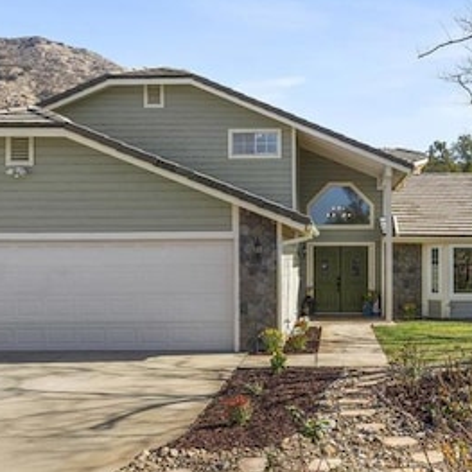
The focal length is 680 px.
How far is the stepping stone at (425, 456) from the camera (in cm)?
566.8
